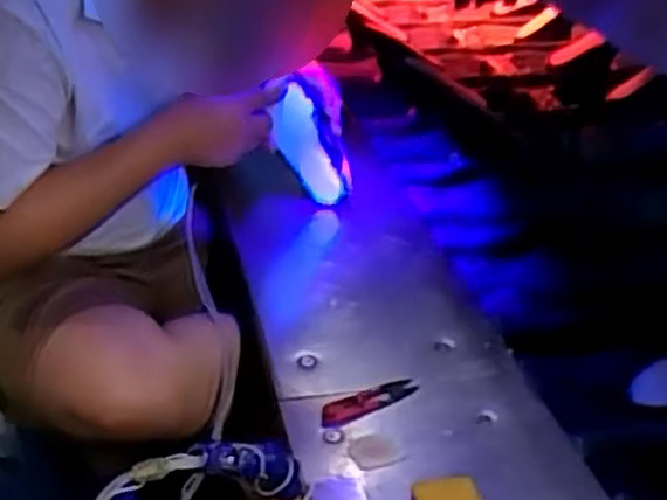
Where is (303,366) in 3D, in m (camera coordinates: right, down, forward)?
(-0.030, 0.116, 0.845)

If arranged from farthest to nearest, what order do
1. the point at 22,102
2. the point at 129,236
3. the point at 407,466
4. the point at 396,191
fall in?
the point at 396,191 > the point at 129,236 > the point at 22,102 > the point at 407,466

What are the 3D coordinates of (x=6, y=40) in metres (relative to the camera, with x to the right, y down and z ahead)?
(-0.322, -0.208, 0.804)

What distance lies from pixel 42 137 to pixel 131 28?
17.5 cm

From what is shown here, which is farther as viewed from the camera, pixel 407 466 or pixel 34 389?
pixel 34 389

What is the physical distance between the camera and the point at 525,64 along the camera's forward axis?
1.808m

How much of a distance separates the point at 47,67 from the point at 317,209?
41.0 centimetres

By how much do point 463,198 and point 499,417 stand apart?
1.730ft

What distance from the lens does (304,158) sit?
1.073 metres

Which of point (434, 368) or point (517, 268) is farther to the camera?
point (517, 268)

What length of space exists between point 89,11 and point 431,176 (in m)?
0.595

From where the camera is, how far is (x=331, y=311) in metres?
0.943

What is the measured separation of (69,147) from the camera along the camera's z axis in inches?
37.09

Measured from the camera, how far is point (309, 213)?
3.656 feet

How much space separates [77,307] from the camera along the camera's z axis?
90.5cm

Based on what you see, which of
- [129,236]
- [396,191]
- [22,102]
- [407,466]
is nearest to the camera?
[407,466]

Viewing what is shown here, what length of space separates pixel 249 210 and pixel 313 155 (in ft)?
0.390

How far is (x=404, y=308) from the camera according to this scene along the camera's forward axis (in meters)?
0.947

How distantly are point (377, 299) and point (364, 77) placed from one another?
92.7cm

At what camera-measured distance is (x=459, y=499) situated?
2.275 ft

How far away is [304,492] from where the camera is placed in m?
0.681

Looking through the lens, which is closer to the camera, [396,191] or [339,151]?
[339,151]

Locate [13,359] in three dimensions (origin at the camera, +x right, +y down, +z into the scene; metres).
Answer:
(-0.342, 0.117, 0.870)
